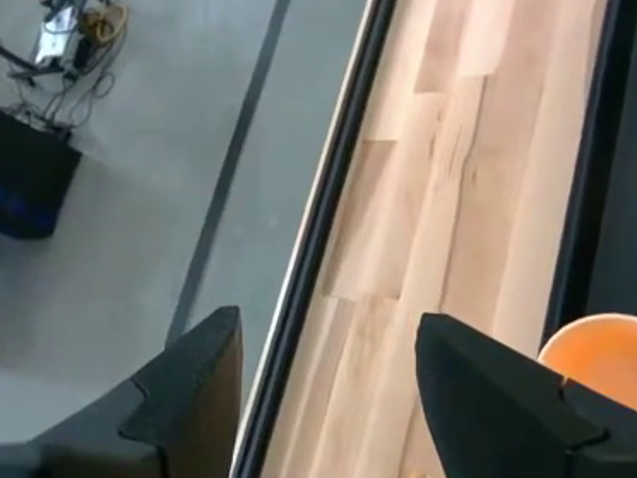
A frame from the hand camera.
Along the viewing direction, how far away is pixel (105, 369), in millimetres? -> 2061mm.
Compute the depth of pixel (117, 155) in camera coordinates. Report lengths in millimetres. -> 2510mm.
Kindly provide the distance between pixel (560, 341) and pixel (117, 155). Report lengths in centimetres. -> 245.8cm.
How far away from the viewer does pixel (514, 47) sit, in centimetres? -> 54.0cm.
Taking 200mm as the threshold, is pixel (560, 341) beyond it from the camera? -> Yep.
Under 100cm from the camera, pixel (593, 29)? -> Yep.
